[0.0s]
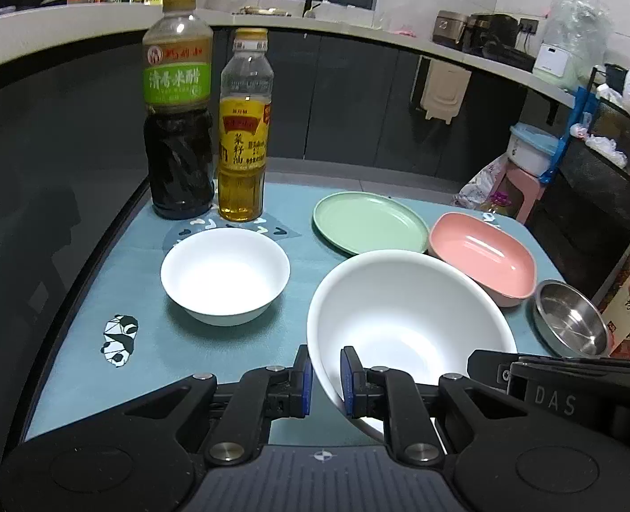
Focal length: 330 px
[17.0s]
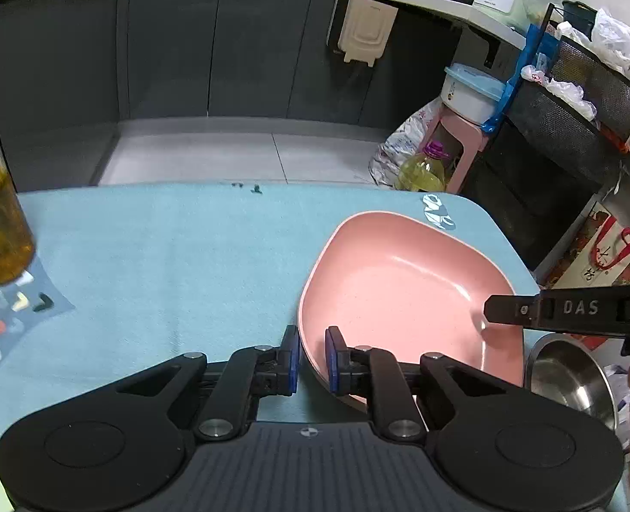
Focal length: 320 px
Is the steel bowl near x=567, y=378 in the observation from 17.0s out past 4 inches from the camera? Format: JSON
{"result": true}
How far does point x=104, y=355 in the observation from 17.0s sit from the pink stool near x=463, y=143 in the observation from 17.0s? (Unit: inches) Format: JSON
{"result_in": 41.3}
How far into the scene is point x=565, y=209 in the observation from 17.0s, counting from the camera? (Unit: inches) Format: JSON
{"result_in": 28.1}
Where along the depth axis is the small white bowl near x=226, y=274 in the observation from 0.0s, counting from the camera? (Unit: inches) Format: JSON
{"result_in": 12.0}
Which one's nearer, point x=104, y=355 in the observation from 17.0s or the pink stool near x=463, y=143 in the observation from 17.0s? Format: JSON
{"result": "point x=104, y=355 in the observation from 17.0s"}
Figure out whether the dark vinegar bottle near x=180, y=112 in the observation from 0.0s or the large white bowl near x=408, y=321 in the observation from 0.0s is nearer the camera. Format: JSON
{"result": "large white bowl"}
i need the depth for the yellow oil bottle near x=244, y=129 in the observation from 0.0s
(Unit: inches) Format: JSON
{"result_in": 13.0}
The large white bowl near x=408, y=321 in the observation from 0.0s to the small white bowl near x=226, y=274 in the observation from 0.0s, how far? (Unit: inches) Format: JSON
{"result_in": 7.0}
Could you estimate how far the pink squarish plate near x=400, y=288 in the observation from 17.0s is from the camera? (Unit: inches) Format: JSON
{"result_in": 8.5}
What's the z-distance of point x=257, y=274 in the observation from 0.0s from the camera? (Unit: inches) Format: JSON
{"result_in": 12.0}
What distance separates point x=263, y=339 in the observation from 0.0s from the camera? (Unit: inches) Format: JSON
{"result_in": 10.7}
